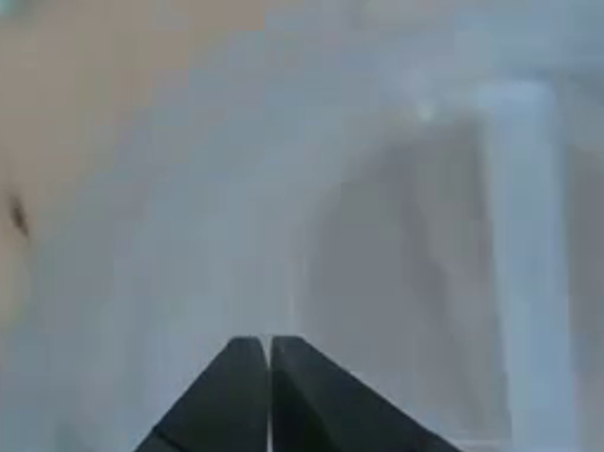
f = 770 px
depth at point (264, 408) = 8.2 centimeters
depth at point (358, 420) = 8.0 centimeters
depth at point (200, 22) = 14.6 centimeters
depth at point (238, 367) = 9.4 centimeters
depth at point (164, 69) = 14.8 centimeters
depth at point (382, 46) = 14.7 centimeters
